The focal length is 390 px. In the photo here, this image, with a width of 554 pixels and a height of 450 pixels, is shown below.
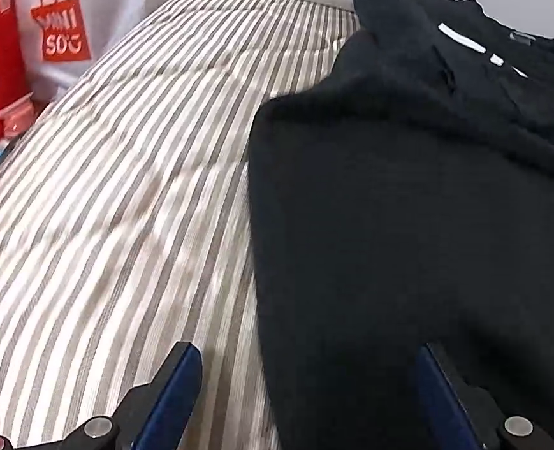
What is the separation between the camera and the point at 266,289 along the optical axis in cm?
14.6

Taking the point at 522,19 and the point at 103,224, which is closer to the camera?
the point at 103,224

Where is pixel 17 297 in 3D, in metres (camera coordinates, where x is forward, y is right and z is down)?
(0.127, -0.102, 0.027)

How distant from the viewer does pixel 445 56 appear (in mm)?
296

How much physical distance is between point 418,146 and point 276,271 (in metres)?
0.120

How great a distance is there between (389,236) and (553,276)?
0.089 meters

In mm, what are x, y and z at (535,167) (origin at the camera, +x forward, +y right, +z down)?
(232, 181, -43)

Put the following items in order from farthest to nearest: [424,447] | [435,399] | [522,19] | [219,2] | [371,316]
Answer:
[522,19] → [219,2] → [371,316] → [424,447] → [435,399]

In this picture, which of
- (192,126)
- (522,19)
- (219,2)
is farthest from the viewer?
(522,19)

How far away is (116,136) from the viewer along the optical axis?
0.657ft

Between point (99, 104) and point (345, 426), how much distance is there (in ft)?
0.720

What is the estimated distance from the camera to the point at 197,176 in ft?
0.616

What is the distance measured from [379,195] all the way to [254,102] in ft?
0.351

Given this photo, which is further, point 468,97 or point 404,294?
point 468,97

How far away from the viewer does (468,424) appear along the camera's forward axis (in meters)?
0.070

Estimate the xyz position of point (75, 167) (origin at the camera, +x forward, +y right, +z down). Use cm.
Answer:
(17.9, -10.3, -3.0)

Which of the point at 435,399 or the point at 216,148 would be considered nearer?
the point at 435,399

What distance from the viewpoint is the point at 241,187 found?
0.188 meters

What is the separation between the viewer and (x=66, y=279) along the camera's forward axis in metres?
0.138

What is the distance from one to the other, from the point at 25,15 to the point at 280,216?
1.568ft

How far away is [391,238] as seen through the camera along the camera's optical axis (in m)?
0.168

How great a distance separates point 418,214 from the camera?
0.179m

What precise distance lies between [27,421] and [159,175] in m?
0.125
